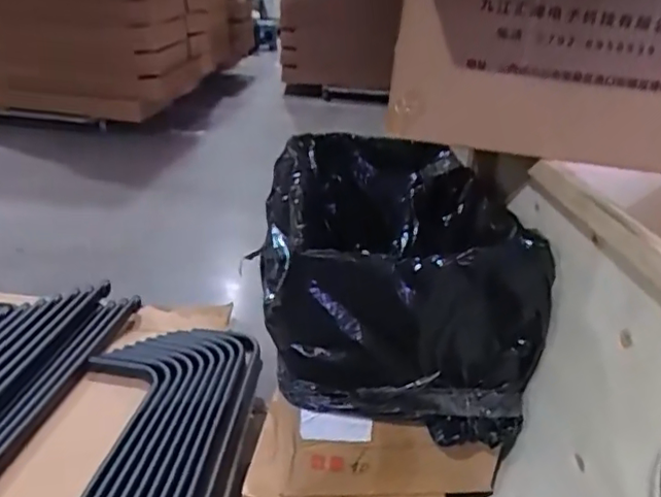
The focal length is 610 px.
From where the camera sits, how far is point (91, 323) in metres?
1.607

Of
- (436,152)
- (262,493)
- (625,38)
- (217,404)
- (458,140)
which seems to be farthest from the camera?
(217,404)

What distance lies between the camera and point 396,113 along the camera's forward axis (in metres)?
0.900

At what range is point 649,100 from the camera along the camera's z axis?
2.606 feet

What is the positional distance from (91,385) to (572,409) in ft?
3.684

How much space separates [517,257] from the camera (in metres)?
0.793

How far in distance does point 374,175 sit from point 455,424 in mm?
569

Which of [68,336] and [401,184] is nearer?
[401,184]

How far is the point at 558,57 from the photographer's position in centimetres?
77.5

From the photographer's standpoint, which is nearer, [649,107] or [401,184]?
[649,107]

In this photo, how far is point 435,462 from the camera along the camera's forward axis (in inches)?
36.60

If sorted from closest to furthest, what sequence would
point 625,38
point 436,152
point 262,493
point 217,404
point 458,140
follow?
point 625,38, point 458,140, point 262,493, point 436,152, point 217,404

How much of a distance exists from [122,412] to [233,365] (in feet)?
0.906

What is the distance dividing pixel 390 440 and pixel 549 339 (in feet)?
0.882

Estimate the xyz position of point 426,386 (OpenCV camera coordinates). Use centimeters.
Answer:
(13.0, 18.5, 82.5)

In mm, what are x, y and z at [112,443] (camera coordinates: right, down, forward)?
(-487, 437, 1372)

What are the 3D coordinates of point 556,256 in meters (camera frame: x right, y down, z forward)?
(0.302, 0.010, 0.818)

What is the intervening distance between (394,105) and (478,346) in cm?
36.7

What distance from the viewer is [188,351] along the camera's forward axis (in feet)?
4.943

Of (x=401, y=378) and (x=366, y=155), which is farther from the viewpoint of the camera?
(x=366, y=155)

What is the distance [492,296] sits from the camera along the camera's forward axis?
2.523 ft

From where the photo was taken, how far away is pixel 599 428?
711 millimetres

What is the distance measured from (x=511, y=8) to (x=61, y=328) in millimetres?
1313
